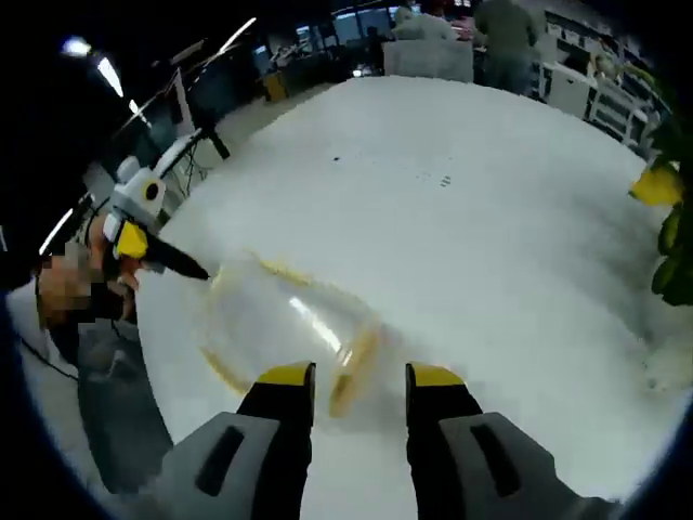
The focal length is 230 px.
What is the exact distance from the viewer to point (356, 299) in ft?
0.80

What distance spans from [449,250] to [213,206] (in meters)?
0.52

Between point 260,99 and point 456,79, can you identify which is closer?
point 456,79

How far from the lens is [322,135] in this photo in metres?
0.49

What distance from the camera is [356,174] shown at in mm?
357

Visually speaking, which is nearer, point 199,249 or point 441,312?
point 441,312

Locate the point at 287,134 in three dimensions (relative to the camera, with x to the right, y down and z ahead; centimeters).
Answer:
(-19.7, -37.1, 56.5)

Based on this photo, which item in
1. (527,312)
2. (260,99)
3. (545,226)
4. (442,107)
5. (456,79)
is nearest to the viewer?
(527,312)

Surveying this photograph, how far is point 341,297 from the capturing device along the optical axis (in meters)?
0.25

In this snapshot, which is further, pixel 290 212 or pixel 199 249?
pixel 199 249

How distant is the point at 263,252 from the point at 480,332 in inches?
11.75

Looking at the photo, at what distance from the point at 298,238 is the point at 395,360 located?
0.21 m

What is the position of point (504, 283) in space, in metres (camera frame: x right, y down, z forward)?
(0.153, 0.020, 0.202)

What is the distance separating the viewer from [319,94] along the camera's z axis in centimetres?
76.1

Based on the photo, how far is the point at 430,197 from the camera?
0.950 ft

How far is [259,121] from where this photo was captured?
333.4cm

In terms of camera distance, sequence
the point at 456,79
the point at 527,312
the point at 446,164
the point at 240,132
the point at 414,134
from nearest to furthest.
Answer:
the point at 527,312
the point at 446,164
the point at 414,134
the point at 456,79
the point at 240,132

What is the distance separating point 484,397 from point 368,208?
264 millimetres

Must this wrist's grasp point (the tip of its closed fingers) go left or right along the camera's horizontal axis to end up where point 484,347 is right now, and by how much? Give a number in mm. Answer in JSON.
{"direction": "right", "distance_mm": 107}

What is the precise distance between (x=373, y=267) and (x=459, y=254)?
0.10 m

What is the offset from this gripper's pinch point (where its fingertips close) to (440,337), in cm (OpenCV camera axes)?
(6.7, 1.3, 6.9)

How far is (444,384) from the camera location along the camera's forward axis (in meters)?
0.08

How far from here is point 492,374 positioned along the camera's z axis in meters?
0.16

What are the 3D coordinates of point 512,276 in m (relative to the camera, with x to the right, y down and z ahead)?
(0.165, 0.014, 0.202)

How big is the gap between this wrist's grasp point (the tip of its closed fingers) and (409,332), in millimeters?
90

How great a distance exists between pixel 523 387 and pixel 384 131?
1.598ft

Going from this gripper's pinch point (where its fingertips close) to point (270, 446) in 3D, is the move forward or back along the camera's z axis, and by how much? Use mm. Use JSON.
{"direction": "back", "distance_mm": 84}
